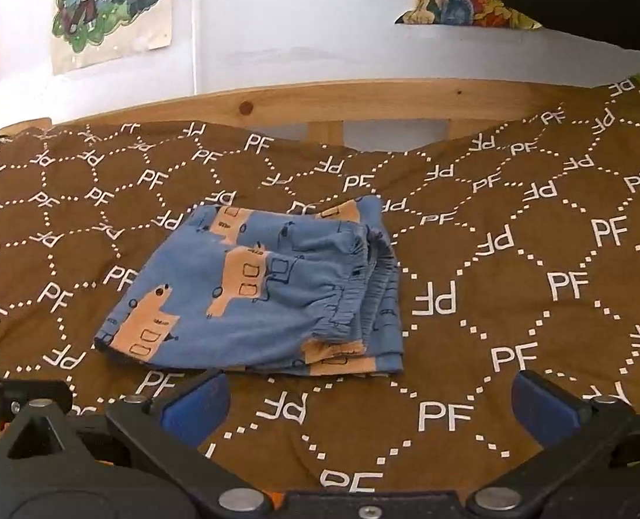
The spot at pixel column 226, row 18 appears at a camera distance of 58.5 cm.
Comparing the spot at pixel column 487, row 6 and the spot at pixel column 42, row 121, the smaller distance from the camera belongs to the spot at pixel column 487, row 6.
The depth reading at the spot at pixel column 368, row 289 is 30.3 cm.
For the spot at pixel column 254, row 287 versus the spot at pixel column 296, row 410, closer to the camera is the spot at pixel column 296, row 410.
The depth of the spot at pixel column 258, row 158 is 54.9 cm.
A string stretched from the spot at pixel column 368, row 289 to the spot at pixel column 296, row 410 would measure 9.7 cm.
